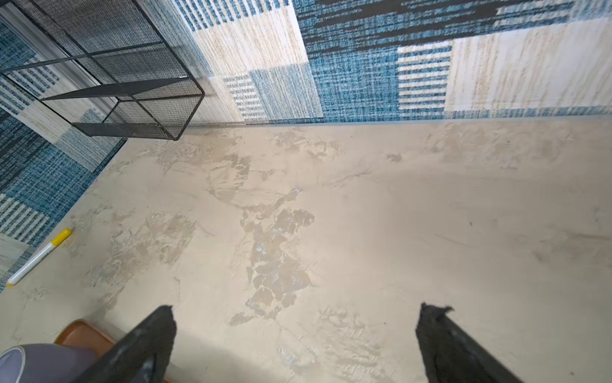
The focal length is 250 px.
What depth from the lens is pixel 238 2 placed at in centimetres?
37.6

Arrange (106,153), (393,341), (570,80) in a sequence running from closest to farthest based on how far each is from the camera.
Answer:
(393,341) < (570,80) < (106,153)

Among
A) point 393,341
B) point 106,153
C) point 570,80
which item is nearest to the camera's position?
point 393,341

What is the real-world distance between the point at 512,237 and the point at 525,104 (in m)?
0.205

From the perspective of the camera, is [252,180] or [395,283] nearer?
[395,283]

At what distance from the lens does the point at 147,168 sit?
588 mm

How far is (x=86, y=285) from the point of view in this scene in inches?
17.45

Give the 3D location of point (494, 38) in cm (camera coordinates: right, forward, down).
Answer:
(23.7, 31.8, -18.2)

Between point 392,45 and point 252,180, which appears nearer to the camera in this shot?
point 392,45

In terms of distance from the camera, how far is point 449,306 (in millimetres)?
269

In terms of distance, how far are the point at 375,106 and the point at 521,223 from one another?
0.264 metres

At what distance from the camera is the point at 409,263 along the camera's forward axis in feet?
0.990

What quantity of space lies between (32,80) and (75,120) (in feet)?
0.365

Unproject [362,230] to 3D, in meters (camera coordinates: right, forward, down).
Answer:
(0.074, 0.340, 0.048)

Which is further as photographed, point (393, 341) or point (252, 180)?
point (252, 180)

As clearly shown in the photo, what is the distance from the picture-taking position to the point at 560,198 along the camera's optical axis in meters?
0.291

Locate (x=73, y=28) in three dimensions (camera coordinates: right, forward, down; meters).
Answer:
(-0.505, 0.511, -0.332)

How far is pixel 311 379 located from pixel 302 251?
5.24 inches

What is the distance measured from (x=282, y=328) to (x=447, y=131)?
0.347 m

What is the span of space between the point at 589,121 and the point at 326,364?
42.4cm

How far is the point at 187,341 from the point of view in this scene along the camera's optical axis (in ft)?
1.090

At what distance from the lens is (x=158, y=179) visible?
21.60 inches

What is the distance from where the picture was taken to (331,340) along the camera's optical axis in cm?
28.5
